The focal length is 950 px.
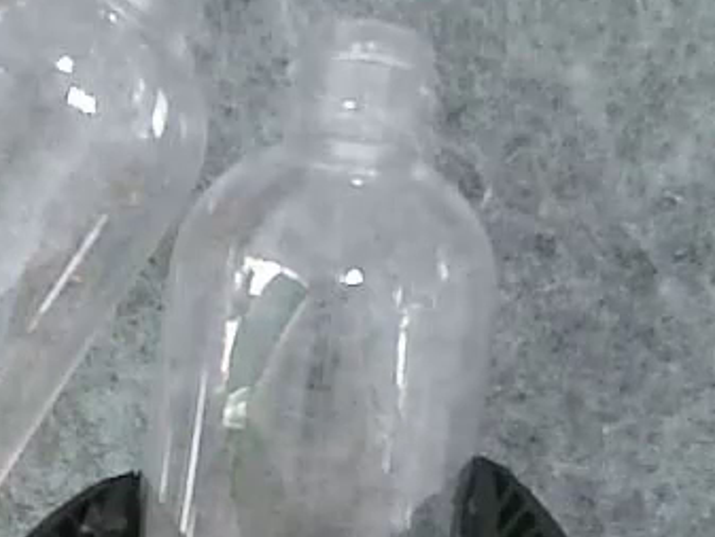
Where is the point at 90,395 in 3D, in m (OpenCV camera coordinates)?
(-0.038, 0.018, 0.134)

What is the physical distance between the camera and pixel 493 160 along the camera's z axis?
0.147 metres

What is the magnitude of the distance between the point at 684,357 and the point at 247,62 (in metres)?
0.079

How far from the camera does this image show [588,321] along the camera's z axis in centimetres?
14.5

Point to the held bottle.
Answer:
[325, 310]

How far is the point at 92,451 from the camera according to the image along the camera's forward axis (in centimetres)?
13.4

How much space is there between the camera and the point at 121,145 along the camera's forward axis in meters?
0.135

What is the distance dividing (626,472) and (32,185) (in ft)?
0.315

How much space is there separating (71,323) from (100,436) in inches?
0.66

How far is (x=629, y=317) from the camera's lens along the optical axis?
0.146m

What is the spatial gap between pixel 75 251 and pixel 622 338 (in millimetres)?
81

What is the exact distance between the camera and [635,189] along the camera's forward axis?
148 millimetres

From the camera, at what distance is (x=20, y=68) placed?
13.7 centimetres

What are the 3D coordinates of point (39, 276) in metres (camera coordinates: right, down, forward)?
(-0.044, 0.001, 0.131)

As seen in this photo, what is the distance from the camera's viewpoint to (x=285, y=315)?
12.0 centimetres
